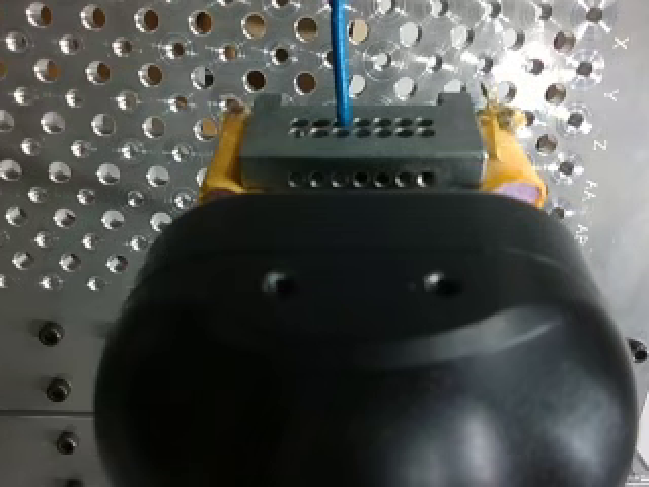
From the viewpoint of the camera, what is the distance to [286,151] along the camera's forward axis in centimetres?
11.7

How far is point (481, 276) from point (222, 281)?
33mm

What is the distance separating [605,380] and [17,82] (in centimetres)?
24.1

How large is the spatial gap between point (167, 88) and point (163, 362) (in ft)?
0.622

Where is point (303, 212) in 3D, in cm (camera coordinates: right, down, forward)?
(-0.3, -0.5, 9.0)

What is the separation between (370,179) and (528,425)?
60 mm

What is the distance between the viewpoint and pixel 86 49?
0.238m

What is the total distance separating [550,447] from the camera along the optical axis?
71 millimetres

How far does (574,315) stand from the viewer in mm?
75

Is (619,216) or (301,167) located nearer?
(301,167)

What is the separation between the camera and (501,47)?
0.238m

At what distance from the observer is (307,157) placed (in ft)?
0.378

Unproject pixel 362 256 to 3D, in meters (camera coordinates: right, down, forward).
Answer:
(0.005, 0.002, 0.081)

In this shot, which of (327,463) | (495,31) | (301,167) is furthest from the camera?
(495,31)

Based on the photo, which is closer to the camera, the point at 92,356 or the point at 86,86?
the point at 86,86

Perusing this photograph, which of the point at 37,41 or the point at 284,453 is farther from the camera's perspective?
the point at 37,41

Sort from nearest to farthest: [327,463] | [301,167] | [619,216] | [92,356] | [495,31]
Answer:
[327,463]
[301,167]
[495,31]
[619,216]
[92,356]

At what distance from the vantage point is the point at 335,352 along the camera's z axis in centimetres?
6.8

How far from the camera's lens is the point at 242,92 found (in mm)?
244

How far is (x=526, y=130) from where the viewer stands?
0.821 feet

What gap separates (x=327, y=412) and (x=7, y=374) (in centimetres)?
27.2

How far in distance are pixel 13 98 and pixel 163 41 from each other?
0.064 meters

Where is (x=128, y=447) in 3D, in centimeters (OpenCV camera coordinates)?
(-2.5, 2.6, 7.8)
